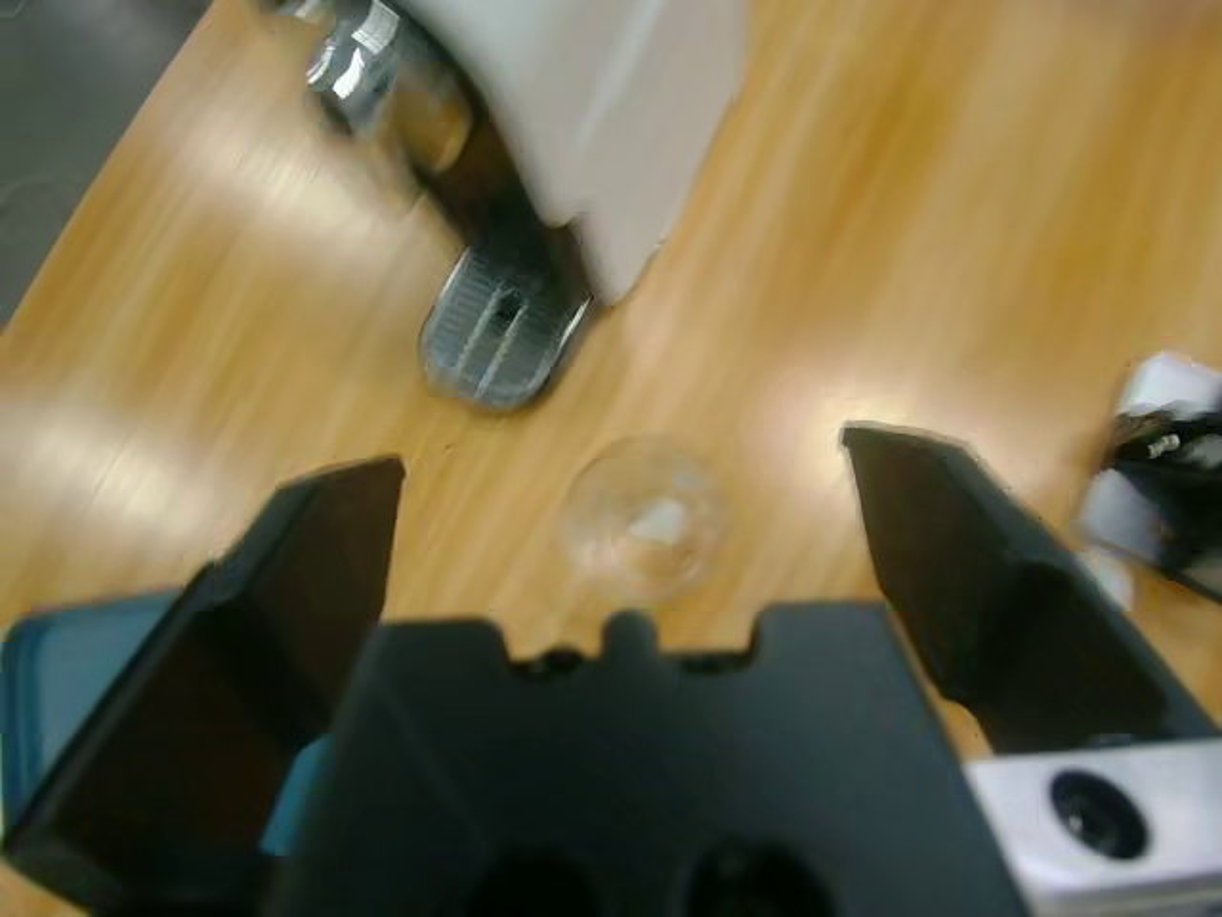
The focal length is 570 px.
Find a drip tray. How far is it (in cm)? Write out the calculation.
Position in the image: (503, 325)
Edges: (440, 297), (562, 362)
Size in pixels = √((562 - 440)² + (362 - 297)²) = 138 px
Actual size ≈ 8.4 cm
Depth = focal length × actual size / size in pixels = 570 × 8.4 / 138 = 34.7 cm
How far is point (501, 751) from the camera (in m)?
0.047
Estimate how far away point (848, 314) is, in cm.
33.0
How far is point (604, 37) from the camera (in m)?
0.202
